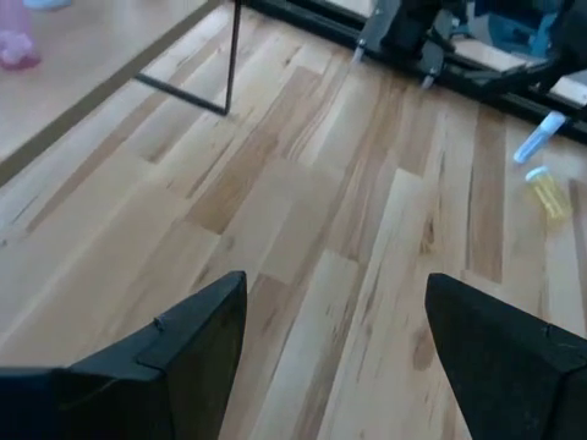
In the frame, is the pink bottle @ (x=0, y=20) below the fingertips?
no

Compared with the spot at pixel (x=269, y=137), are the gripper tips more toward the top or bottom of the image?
bottom

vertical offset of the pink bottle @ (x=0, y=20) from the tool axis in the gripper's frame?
up 8.4 cm

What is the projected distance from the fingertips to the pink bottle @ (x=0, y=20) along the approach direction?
12.3 cm

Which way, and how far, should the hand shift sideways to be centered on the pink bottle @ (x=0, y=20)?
left 16.5 cm

